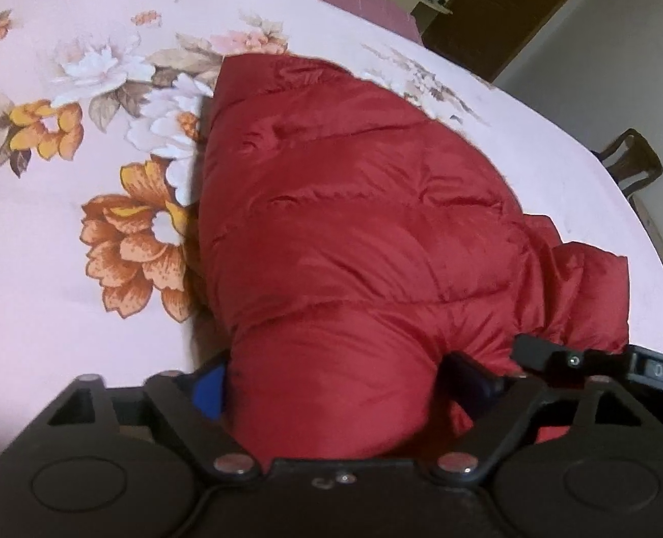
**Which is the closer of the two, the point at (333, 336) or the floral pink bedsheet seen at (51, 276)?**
the point at (333, 336)

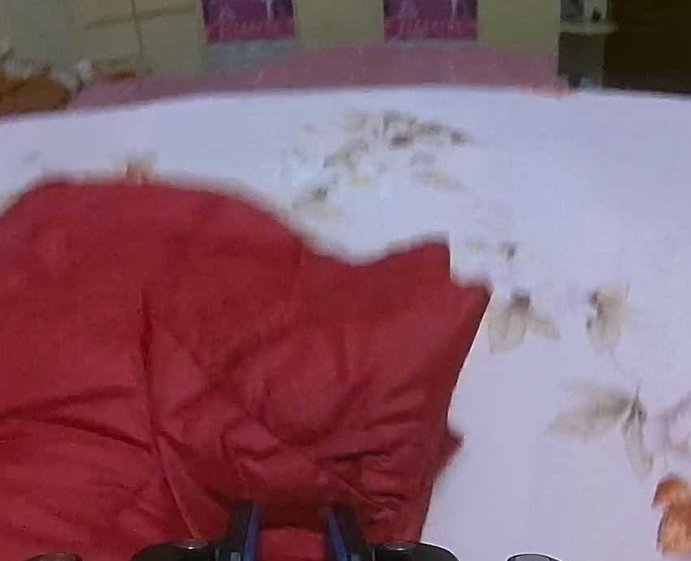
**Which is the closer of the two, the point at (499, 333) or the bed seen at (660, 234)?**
the point at (499, 333)

